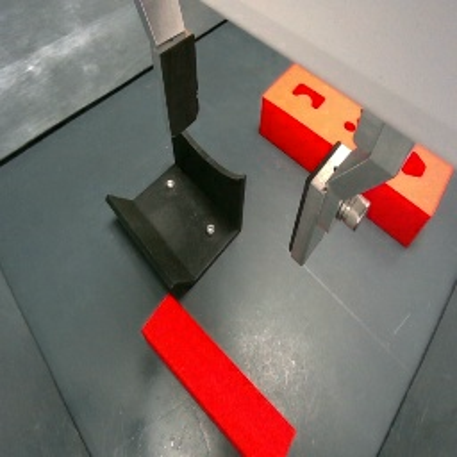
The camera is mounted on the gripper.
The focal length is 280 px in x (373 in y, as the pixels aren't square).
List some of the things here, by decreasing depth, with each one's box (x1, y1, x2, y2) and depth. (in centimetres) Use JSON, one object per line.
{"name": "orange block with holes", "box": [259, 64, 453, 246], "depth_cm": 36.5}
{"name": "black plastic bracket", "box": [107, 134, 246, 295], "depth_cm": 34.1}
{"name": "red rectangular block", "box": [143, 295, 295, 457], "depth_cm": 23.1}

